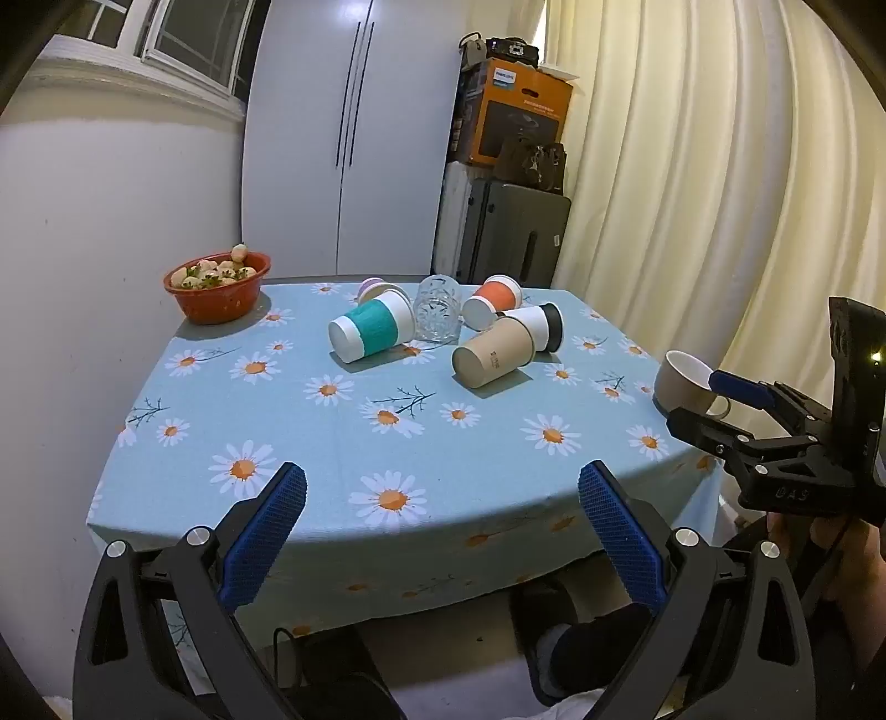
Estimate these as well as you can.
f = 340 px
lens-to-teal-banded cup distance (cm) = 39.4
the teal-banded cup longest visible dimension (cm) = 10.6
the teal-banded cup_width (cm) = 6.2
